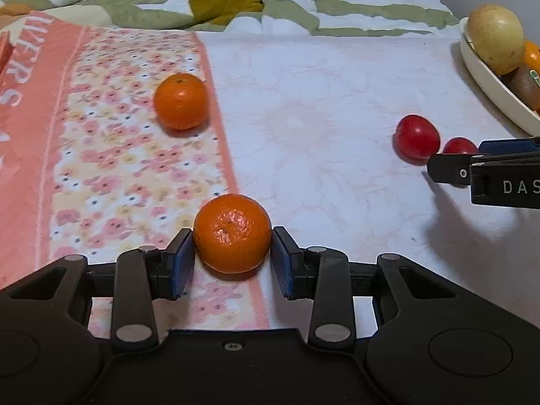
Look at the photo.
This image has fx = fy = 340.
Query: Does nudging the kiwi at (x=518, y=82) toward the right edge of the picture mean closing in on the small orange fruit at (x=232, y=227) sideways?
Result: No
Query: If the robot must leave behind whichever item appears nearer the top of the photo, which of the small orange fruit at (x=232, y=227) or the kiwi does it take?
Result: The small orange fruit
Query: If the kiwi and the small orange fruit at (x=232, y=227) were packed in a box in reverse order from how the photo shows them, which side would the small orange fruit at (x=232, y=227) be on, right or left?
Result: Right
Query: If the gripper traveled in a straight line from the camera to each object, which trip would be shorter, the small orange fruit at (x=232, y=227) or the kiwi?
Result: The small orange fruit
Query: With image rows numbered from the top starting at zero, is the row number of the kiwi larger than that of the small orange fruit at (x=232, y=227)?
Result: No
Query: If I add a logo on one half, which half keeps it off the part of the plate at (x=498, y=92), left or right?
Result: Left
